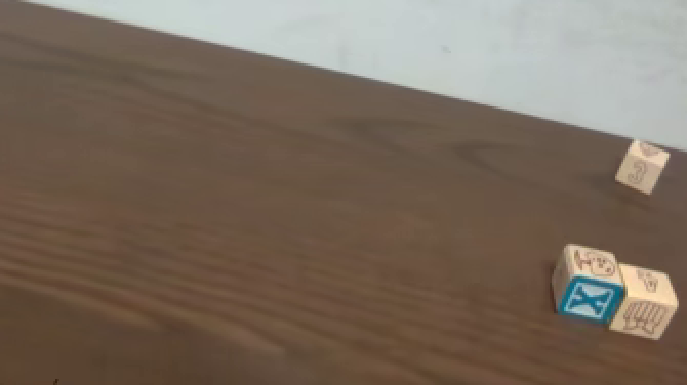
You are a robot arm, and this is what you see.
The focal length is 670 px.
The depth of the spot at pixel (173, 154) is 0.45 metres.
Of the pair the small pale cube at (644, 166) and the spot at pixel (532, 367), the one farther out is the small pale cube at (644, 166).
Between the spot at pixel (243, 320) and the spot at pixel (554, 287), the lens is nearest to the spot at pixel (243, 320).
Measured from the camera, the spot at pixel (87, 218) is 0.38 metres away.
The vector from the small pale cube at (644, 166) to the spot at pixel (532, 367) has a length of 0.25 metres.
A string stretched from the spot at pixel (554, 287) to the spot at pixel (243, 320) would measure 0.18 metres.
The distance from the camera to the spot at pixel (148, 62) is 0.56 metres.
